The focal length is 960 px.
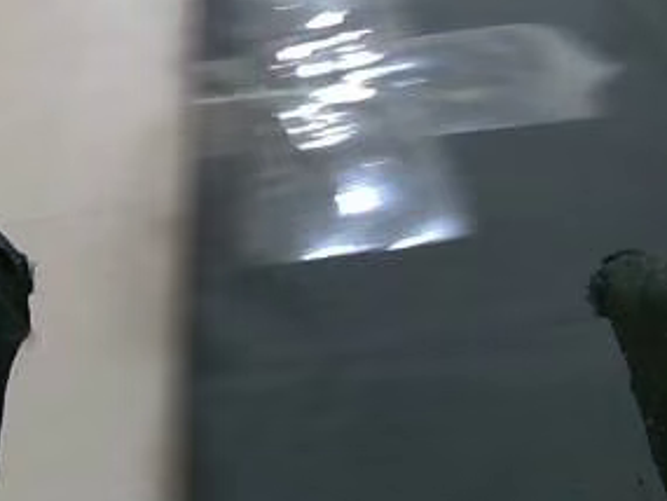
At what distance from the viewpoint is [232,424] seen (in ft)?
0.714

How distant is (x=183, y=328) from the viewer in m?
0.246

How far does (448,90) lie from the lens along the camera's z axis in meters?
0.304

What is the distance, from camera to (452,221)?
0.857ft

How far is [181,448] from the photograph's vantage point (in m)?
0.220

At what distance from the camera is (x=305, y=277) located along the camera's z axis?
25.0 cm

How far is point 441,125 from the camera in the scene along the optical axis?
291 mm

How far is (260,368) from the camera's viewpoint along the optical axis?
8.99 inches

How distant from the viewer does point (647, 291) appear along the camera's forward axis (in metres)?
0.099
